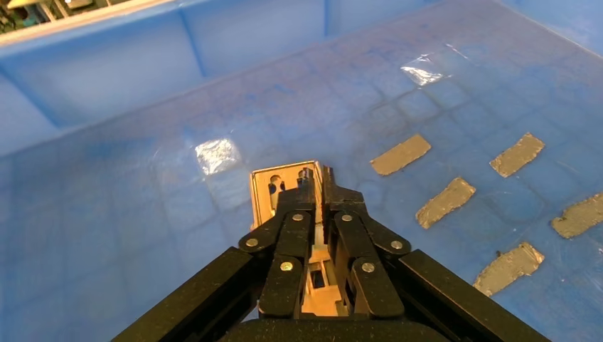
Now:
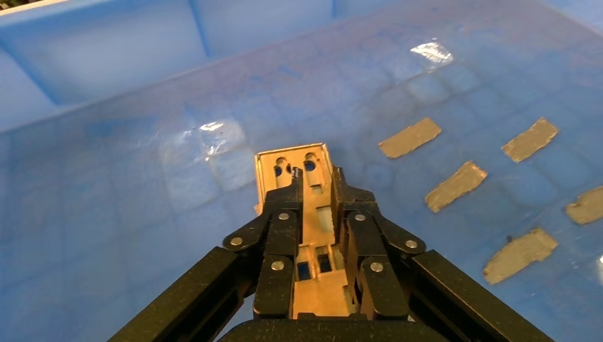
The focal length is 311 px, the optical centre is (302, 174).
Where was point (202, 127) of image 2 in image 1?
[198, 147]
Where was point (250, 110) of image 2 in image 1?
[245, 130]
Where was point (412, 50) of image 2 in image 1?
[402, 67]
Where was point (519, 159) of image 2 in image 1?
[507, 174]
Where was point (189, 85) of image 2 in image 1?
[186, 105]
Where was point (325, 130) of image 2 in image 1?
[318, 148]
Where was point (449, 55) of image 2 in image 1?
[438, 71]
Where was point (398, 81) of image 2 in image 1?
[389, 98]
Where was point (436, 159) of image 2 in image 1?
[426, 176]
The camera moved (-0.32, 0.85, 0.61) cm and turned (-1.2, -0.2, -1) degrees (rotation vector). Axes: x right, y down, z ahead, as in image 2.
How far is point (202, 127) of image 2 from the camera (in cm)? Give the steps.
In image 1: (198, 147)
Lens distortion: small
Corrected for the turn = (198, 147) rotated by (1.2, 0.2, 1) degrees = (200, 139)
Parallax in y = 139 - 127 = 12 px
Pixels from centre = 139 - 174 = -35 px
Depth = (focal length × move down - pixels from centre × move ahead) / parallax = (311 × 0.85 - (-35) × 0.61) / 12 = (264.35 - (-21.35)) / 12 = 285.7 / 12 = 23.8 cm
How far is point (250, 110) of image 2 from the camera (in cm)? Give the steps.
In image 1: (245, 130)
Lens distortion: small
Corrected for the turn = (245, 130) rotated by (1.2, 0.2, 1) degrees = (247, 122)
Parallax in y = 122 - 110 = 12 px
Pixels from centre = 122 - 174 = -52 px
Depth = (focal length × move down - pixels from centre × move ahead) / parallax = (311 × 0.85 - (-52) × 0.61) / 12 = (264.35 - (-31.72)) / 12 = 296.07 / 12 = 24.7 cm
